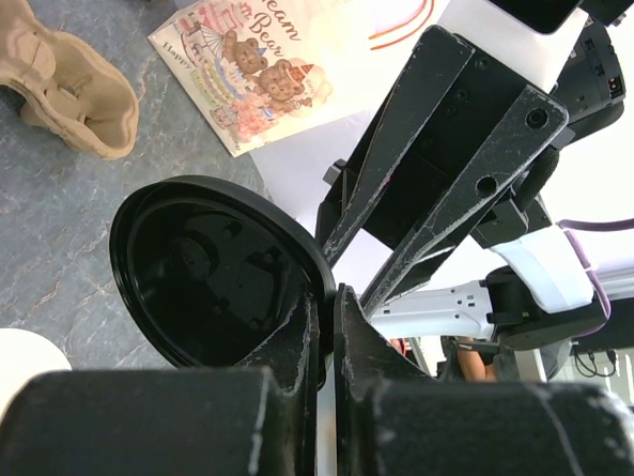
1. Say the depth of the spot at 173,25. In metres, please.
0.561 metres
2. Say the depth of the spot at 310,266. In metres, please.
0.133 metres
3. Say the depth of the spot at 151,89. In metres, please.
0.560 metres
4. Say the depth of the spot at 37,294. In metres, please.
0.362 metres
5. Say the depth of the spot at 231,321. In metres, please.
0.174 metres
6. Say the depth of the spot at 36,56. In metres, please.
0.357 metres
